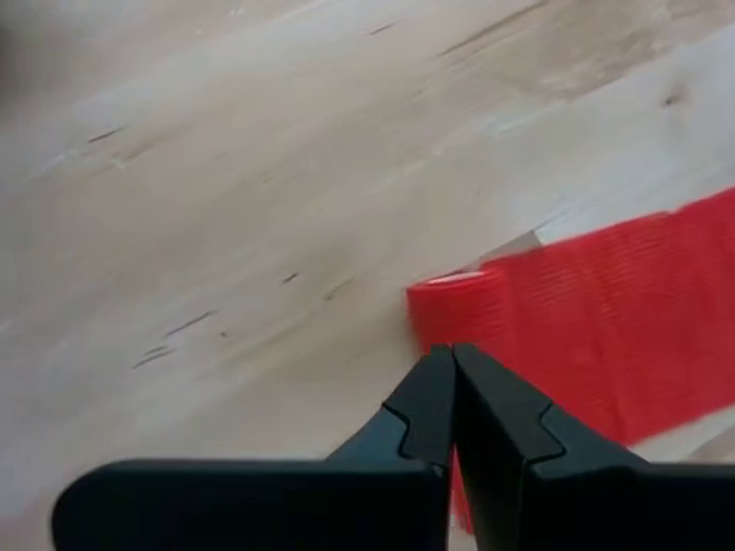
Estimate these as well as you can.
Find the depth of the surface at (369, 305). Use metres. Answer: 0.214 m
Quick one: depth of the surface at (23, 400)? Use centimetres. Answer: 20.2 cm
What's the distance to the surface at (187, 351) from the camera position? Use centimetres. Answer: 20.7 cm
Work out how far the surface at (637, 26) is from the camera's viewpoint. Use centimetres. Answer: 22.8 cm
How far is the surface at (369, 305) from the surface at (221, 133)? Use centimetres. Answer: 9.4 cm
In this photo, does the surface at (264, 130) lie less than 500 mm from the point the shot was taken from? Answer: Yes
